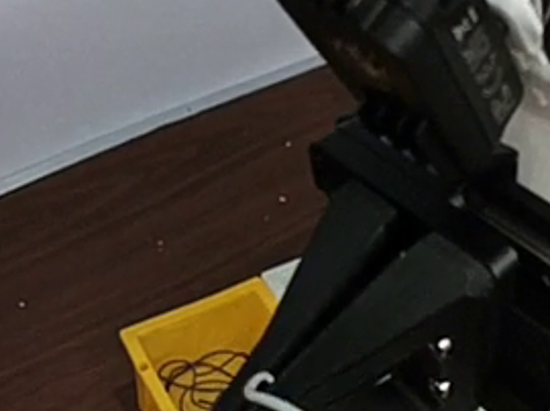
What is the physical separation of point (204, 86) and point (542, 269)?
697mm

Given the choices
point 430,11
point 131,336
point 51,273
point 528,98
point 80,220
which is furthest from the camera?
point 80,220

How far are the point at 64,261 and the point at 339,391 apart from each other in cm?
50.8

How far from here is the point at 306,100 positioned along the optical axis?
82.6 cm

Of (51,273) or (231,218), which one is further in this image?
(231,218)

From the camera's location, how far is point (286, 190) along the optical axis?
2.345 feet

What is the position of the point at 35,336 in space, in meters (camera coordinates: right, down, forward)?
(-0.207, 0.111, 0.559)

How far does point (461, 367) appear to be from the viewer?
0.168 metres

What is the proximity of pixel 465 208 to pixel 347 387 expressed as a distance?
0.052m

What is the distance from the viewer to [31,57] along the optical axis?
2.056ft

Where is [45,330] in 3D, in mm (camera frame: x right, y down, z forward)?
(-199, 107, 566)

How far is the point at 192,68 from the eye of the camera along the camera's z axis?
0.780 m

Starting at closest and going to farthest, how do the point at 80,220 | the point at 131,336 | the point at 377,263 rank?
1. the point at 377,263
2. the point at 131,336
3. the point at 80,220

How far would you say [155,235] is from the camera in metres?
0.654

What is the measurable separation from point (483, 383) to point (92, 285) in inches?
18.94

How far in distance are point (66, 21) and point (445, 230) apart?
558 mm

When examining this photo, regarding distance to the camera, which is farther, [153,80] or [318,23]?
[153,80]

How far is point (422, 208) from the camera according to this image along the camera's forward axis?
166 mm

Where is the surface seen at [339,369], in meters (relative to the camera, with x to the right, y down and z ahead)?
(0.014, 0.038, 0.154)

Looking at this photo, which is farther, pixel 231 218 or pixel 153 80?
pixel 153 80

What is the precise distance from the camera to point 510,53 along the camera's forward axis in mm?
125

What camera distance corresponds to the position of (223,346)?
549mm

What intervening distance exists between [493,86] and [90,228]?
572 millimetres
